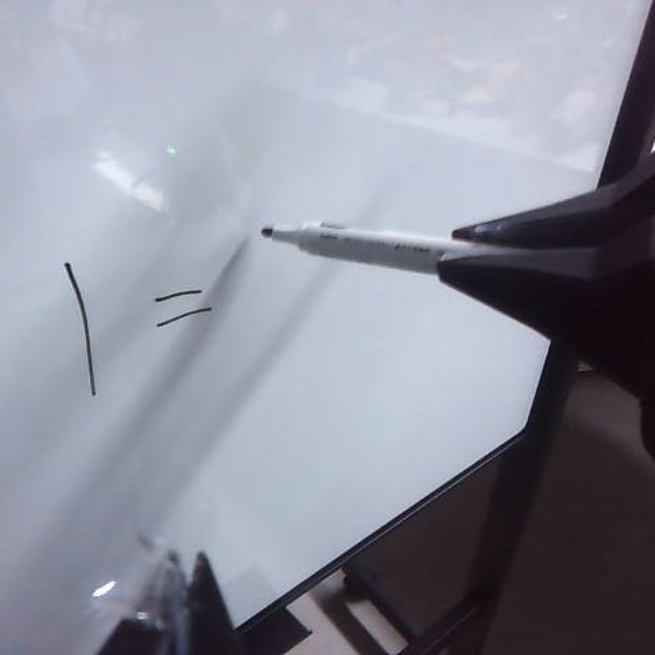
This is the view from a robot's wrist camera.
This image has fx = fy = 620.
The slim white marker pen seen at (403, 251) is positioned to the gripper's right.
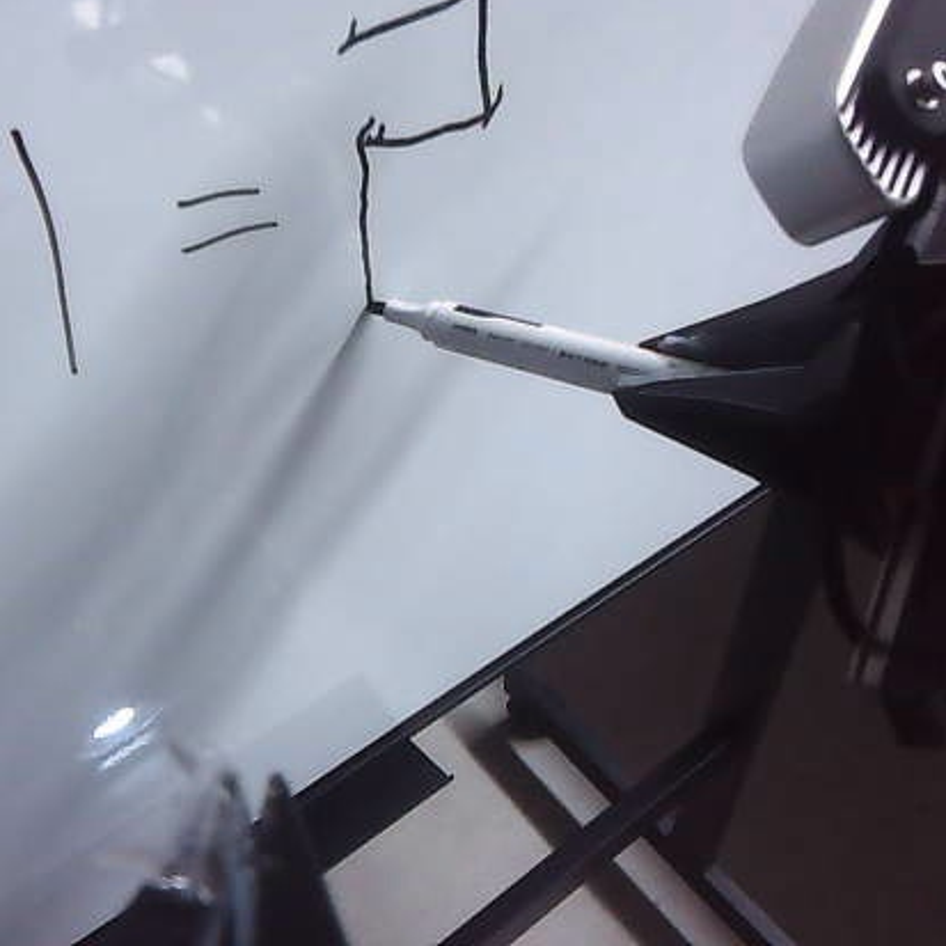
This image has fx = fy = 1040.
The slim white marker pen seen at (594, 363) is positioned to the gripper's right.
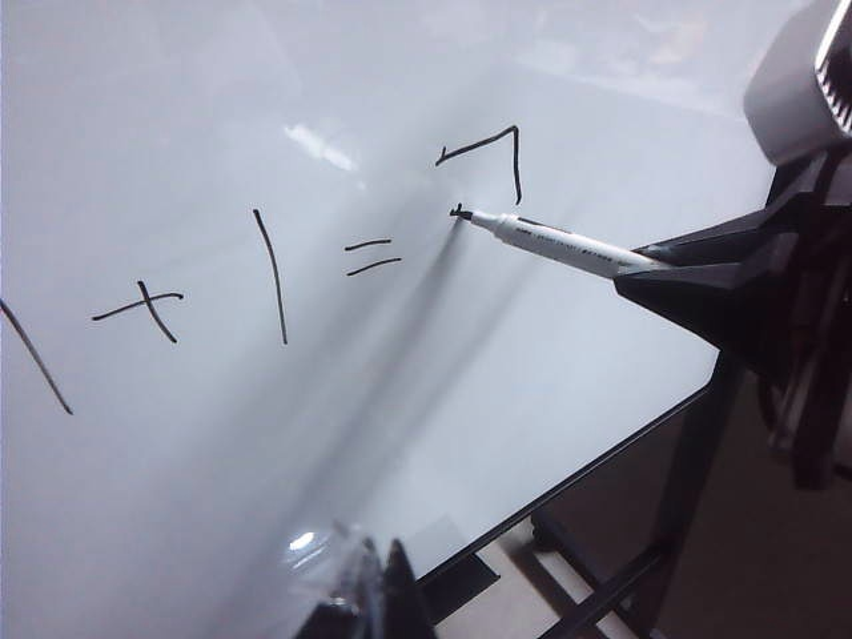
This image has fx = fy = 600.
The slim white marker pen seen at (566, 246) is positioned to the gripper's right.
